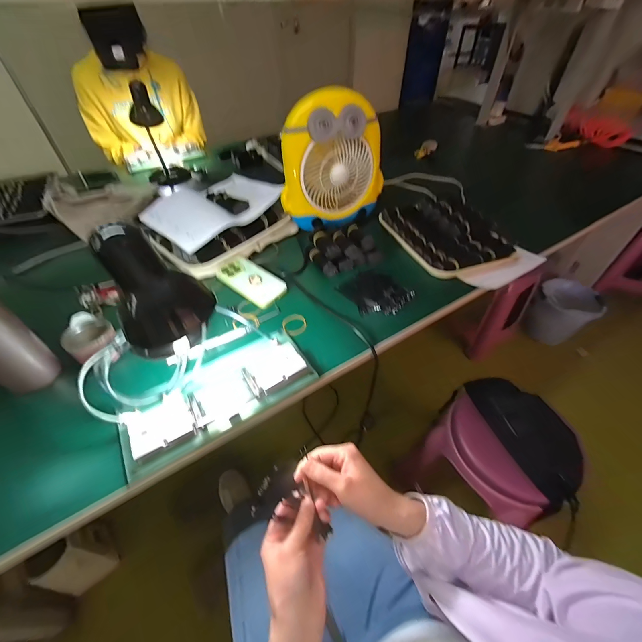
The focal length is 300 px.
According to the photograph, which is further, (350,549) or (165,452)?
(350,549)

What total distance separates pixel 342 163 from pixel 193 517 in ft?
3.457

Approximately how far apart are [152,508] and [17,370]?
606 millimetres

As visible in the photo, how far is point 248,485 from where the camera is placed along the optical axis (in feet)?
3.237

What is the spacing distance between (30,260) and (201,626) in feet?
3.262

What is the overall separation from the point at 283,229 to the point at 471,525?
0.680 meters

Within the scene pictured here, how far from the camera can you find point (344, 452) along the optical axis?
352mm

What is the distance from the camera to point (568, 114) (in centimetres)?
120.4

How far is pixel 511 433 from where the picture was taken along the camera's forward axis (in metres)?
0.662

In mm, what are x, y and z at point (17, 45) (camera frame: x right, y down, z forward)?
(-1026, -928, 1010)

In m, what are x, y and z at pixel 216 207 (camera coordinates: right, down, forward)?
(-0.239, -0.260, 0.685)

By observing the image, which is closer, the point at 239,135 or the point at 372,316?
the point at 372,316

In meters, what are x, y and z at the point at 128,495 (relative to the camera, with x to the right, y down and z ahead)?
(-0.236, 0.214, 0.368)

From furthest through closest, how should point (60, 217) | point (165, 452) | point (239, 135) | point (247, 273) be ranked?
point (239, 135), point (60, 217), point (247, 273), point (165, 452)

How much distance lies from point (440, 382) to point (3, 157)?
1970mm

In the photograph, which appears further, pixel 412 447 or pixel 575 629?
pixel 412 447

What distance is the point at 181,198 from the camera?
718 mm

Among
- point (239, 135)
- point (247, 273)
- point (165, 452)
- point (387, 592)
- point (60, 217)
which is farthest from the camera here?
point (239, 135)

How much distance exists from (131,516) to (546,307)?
1729 millimetres

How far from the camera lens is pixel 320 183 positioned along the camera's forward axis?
2.309 feet

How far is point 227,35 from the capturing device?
135.7 cm

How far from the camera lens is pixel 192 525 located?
876 mm

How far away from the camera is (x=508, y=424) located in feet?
2.192
